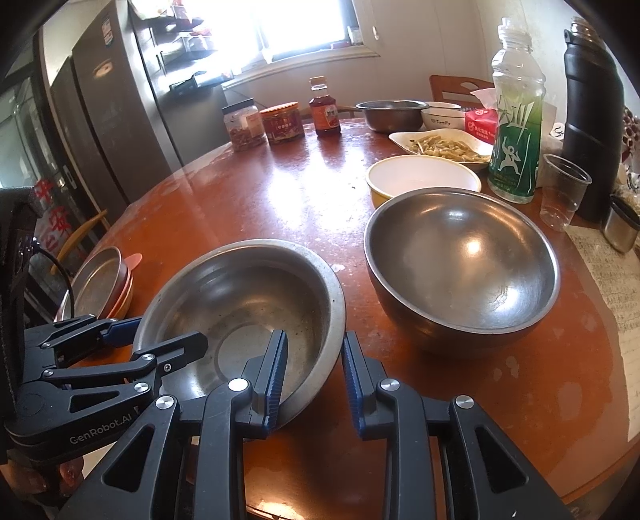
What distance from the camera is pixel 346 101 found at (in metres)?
1.136

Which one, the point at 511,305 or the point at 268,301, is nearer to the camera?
the point at 511,305

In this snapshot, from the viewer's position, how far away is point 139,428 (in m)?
0.050

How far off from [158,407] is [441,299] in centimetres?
15.0

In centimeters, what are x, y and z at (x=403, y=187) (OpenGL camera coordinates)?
(9.4, 9.1, -24.1)

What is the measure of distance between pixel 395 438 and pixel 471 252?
0.443 feet

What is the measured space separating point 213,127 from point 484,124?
4.300 feet

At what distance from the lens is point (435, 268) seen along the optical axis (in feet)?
0.478

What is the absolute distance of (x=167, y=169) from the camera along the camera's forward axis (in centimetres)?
88.5

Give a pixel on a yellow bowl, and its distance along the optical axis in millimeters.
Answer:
(420, 176), 238 millimeters

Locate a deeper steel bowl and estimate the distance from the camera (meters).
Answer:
(460, 272), 0.142 meters

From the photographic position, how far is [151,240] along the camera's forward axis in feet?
1.120

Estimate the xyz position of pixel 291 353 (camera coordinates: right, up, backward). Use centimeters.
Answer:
(-1.6, -5.3, -15.8)

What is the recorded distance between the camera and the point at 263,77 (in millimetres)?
1084

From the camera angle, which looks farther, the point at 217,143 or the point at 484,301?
the point at 217,143

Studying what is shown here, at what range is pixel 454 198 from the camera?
0.149 metres

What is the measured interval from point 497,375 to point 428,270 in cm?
8.4

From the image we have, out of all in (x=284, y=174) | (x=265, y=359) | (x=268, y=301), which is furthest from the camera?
(x=284, y=174)

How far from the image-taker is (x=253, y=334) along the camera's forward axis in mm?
172
